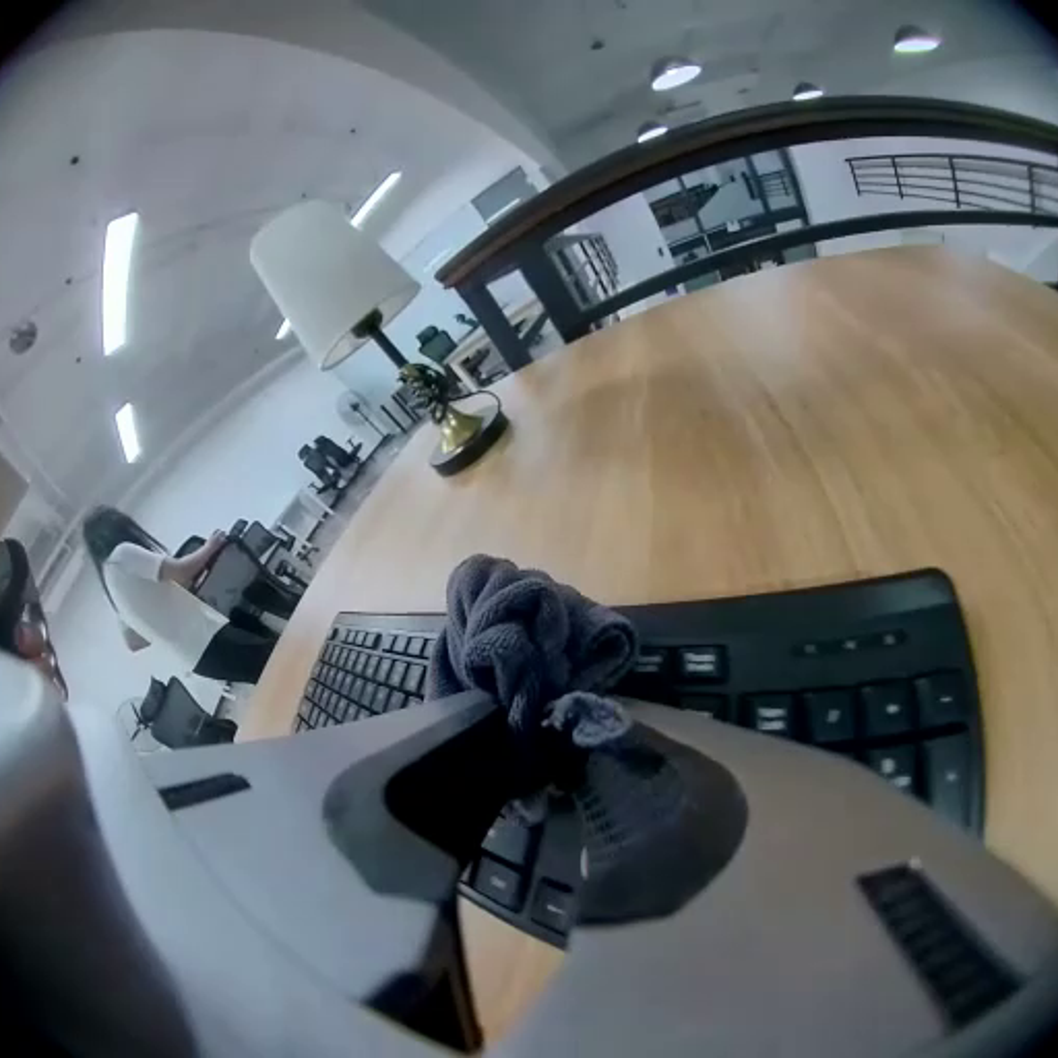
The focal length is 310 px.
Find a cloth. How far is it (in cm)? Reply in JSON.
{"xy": [521, 637], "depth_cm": 8.1}
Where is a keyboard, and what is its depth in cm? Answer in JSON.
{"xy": [821, 670], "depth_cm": 7.6}
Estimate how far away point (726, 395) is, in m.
0.209
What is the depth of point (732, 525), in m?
0.146
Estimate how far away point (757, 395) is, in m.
0.191
